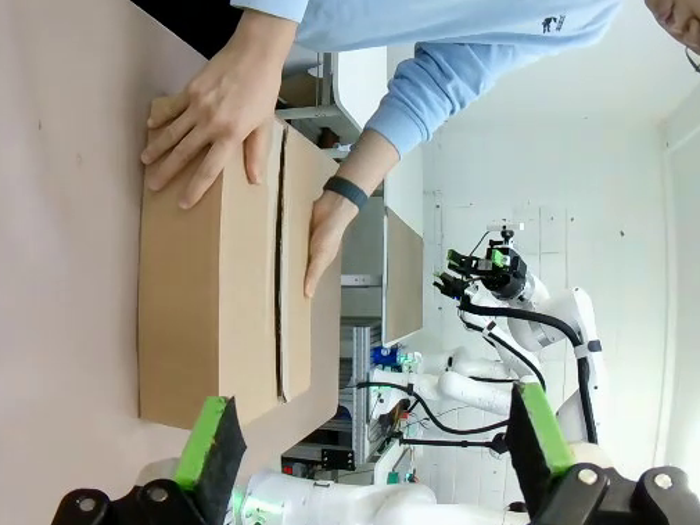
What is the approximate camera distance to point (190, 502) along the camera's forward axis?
0.094 meters

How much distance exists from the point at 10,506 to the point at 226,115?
1.317 feet

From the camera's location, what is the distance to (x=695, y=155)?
8.642 ft

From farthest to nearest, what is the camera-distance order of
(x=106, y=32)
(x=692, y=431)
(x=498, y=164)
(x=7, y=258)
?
(x=498, y=164) > (x=692, y=431) > (x=106, y=32) > (x=7, y=258)

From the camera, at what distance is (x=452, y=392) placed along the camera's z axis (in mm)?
2013

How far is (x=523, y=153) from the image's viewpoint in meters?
3.318

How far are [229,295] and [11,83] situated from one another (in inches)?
11.44

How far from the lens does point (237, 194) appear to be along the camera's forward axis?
0.511 meters

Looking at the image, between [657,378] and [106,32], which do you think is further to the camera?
[657,378]

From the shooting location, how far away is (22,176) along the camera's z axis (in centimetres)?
34.7

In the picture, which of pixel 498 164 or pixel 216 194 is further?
pixel 498 164

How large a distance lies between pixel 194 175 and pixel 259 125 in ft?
0.276

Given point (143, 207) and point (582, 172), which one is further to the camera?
point (582, 172)

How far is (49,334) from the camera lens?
1.229 feet

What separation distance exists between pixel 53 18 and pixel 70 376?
32.5 cm

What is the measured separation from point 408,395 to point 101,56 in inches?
75.71

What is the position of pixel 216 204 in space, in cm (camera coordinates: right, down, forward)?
(-13.2, -5.8, 48.1)

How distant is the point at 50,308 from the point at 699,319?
3368 mm

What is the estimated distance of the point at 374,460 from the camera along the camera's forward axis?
2141 millimetres

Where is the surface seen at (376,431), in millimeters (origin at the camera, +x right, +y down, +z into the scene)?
(118, 751, 2136)

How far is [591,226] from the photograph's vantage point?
10.365ft

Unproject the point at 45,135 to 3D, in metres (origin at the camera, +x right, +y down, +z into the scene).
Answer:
(-0.263, -0.111, 0.368)

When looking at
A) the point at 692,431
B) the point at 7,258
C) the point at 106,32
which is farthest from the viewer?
the point at 692,431
